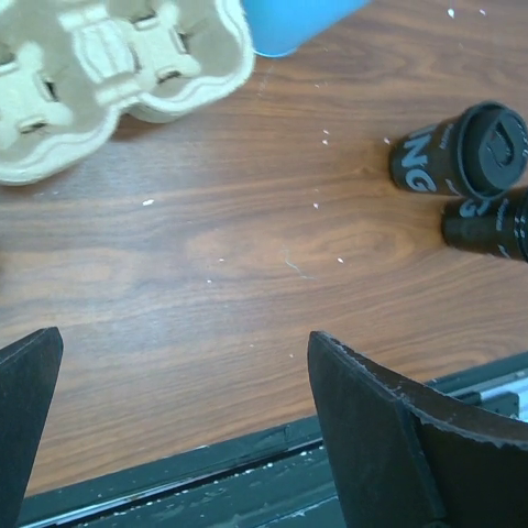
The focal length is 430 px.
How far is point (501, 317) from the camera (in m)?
0.57
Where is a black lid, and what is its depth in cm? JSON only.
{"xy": [496, 134], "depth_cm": 37.6}
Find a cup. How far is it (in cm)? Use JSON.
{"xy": [471, 154], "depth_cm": 37.1}
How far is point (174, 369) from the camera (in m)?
0.38
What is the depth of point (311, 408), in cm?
45.0
